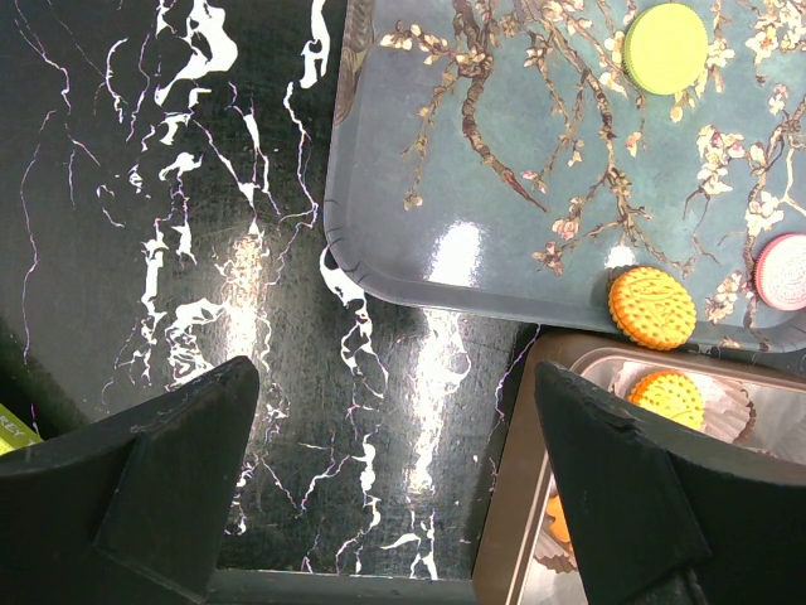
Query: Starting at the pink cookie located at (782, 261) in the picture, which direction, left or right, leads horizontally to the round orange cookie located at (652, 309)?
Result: Left
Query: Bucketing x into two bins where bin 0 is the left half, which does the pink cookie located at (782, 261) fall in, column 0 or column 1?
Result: Column 1
